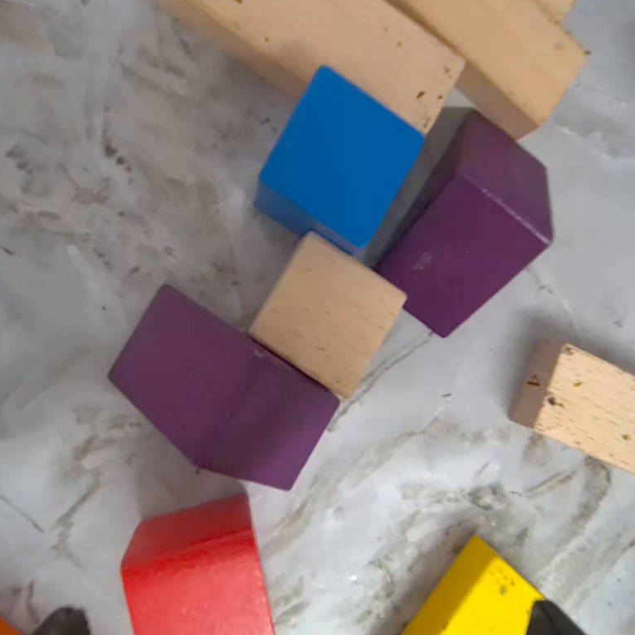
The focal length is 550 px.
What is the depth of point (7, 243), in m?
0.14
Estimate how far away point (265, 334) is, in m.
0.13
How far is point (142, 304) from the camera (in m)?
0.14
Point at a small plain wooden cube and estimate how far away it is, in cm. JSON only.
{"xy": [332, 308], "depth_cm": 13.3}
